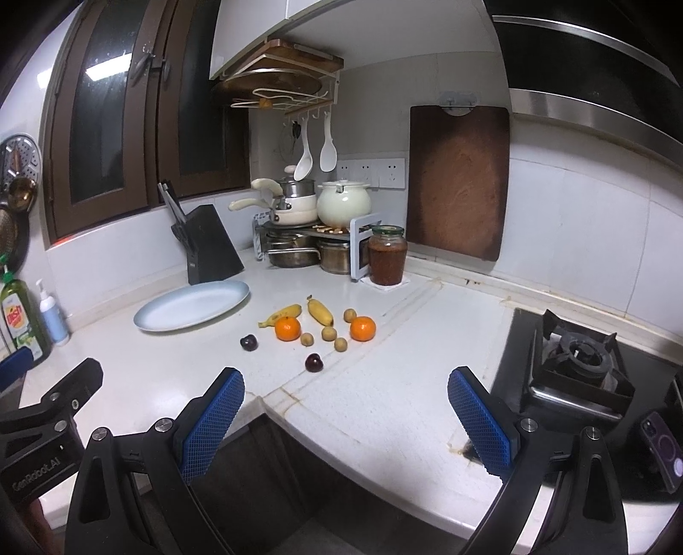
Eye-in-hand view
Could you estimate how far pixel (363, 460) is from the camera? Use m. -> 0.252 m
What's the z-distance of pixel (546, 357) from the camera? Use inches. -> 12.4 in
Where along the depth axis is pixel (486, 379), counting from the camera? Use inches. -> 13.9 in
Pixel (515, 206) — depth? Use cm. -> 51.7 cm
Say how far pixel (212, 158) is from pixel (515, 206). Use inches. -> 36.9 in
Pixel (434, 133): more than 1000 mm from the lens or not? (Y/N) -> N
